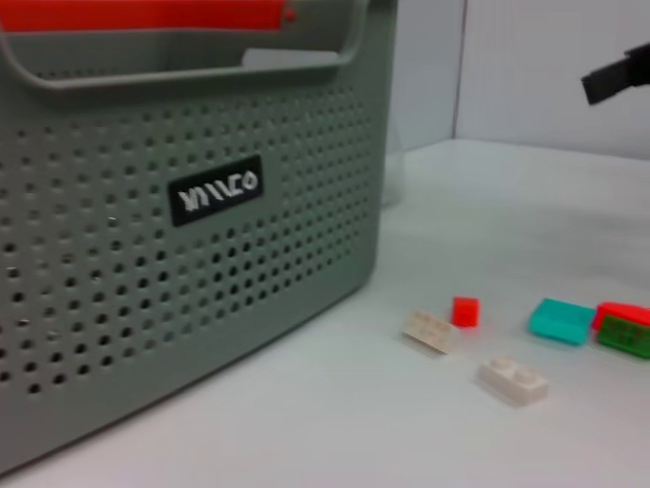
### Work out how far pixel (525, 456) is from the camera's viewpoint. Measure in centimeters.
approx. 27.4 cm

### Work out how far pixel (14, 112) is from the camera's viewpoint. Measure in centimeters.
approx. 22.0 cm

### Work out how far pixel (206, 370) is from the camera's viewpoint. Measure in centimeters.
approx. 32.0 cm

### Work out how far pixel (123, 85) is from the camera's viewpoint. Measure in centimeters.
approx. 24.3 cm

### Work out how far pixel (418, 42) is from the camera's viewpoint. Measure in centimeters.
approx. 84.4 cm

